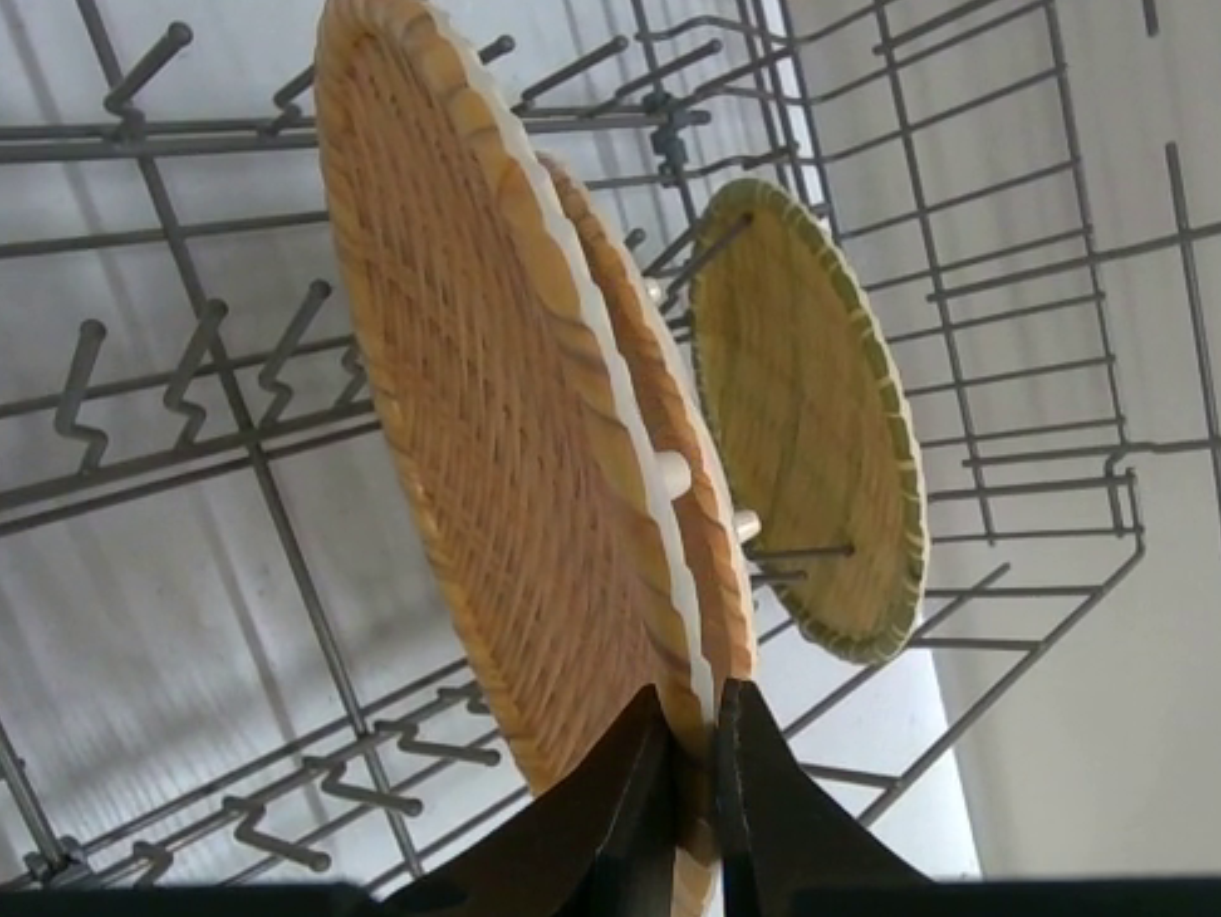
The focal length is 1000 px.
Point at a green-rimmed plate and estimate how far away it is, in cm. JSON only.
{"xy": [807, 448], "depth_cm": 35.8}
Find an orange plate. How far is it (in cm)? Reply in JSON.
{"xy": [727, 584], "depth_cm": 21.7}
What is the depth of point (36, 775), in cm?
28.5
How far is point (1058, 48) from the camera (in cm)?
42.2
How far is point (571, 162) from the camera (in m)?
0.410
